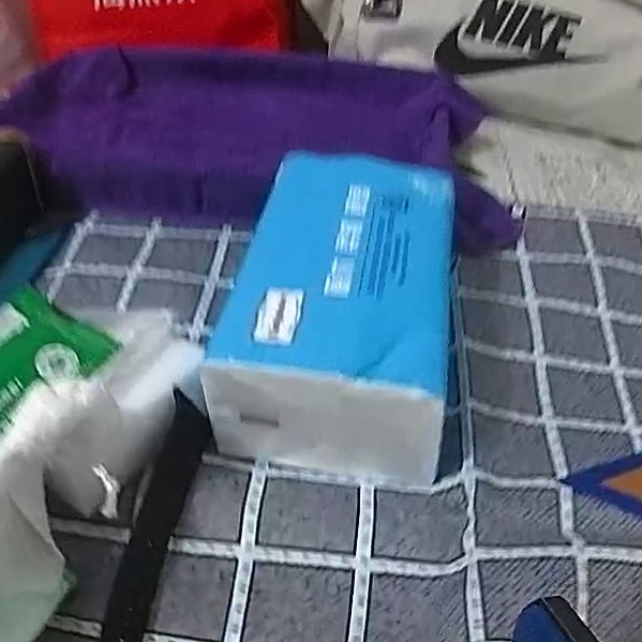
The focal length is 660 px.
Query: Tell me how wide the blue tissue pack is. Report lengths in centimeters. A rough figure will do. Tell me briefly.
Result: Around 8 cm across.
